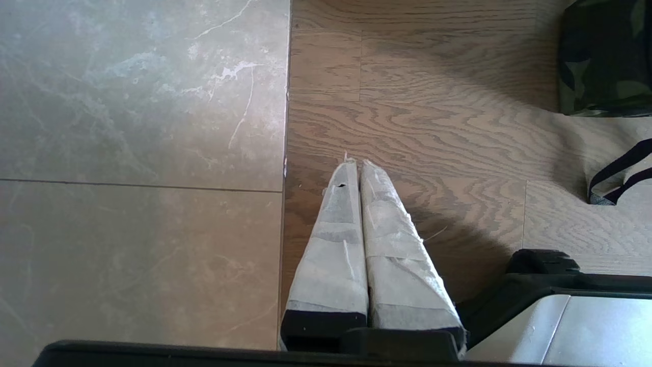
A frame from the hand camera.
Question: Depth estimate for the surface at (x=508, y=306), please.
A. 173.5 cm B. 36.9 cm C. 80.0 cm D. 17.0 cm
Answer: B

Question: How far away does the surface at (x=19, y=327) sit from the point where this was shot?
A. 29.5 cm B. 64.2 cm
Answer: B

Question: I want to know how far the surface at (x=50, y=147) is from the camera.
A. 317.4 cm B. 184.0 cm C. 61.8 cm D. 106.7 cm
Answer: C

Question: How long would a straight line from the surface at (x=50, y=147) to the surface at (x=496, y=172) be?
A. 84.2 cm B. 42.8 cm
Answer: A

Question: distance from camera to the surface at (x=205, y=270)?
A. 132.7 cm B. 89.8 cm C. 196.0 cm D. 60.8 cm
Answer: D

